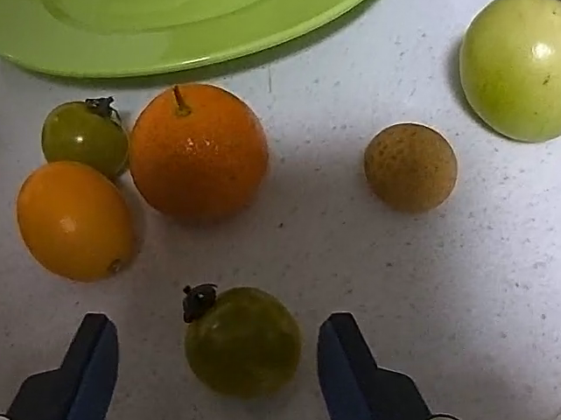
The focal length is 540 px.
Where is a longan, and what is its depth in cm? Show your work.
Pixel: (411, 166)
Endpoints: (377, 134), (444, 201)
Apparent span = sqrt((444 - 377)^2 + (201 - 134)^2) = 95 px
Actual span ≈ 2.7 cm
Distance = focal length * actual span / apparent span = 540 * 2.7 / 95 = 15.3 cm
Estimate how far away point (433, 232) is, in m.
0.151
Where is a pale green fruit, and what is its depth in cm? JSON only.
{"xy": [529, 66], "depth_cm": 13.8}
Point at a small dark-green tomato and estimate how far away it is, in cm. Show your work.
Pixel: (242, 343)
Endpoints: (184, 341), (301, 341)
Apparent span = 301 - 184 = 117 px
Actual span ≈ 2.8 cm
Distance = focal length * actual span / apparent span = 540 * 2.8 / 117 = 12.9 cm
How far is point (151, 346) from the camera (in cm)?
14.4
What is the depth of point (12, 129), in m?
0.204
